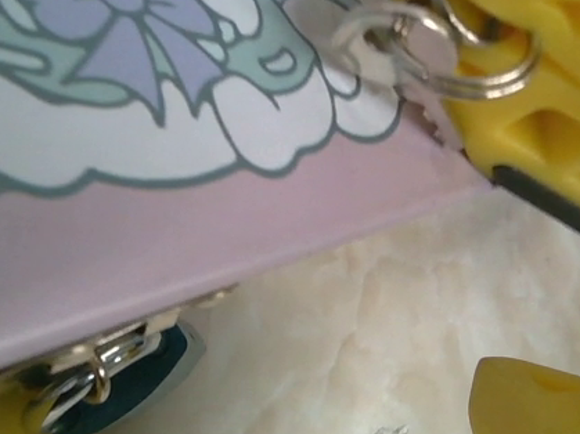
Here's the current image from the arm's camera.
> Depth to the spot at (x=485, y=343), please. Tell me briefly.
Approximately 8.2in.
> Please report the distance between the lens and the spot at (x=526, y=402). Tell me briefly.
About 3.1in.
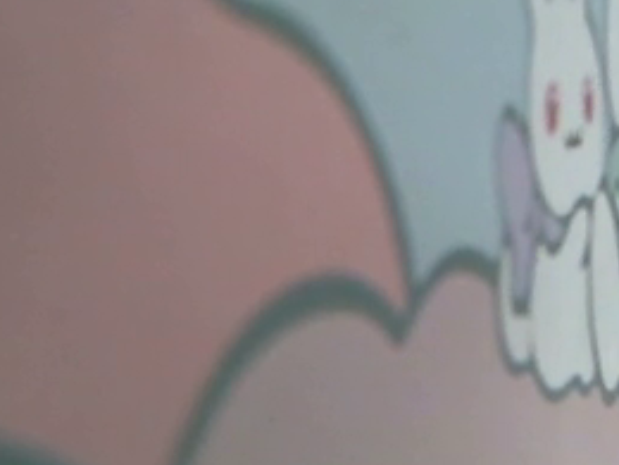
> Depth to the spot at (x=436, y=36), please. Tell me briefly.
Approximately 2.7in.
> Please report the distance between the lens and the spot at (x=384, y=206). Tell me briefly.
About 2.5in.
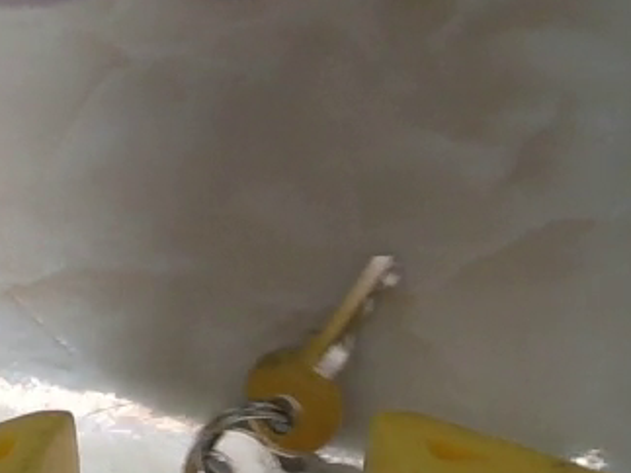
> Depth to the spot at (x=84, y=266), please. Tell me briefly.
Approximately 4.2in.
> Please report the distance between the lens and the spot at (x=168, y=126). Tell me briefly.
About 3.9in.
